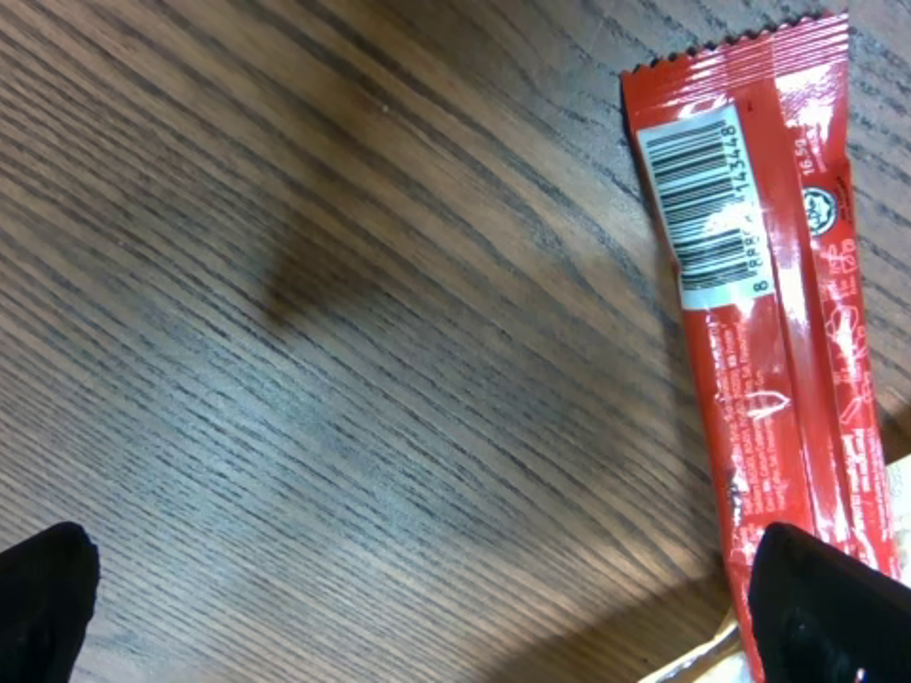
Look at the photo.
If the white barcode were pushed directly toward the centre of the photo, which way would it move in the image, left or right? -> Left
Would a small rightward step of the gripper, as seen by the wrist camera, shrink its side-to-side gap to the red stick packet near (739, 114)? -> Yes
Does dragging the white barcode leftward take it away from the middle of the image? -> No
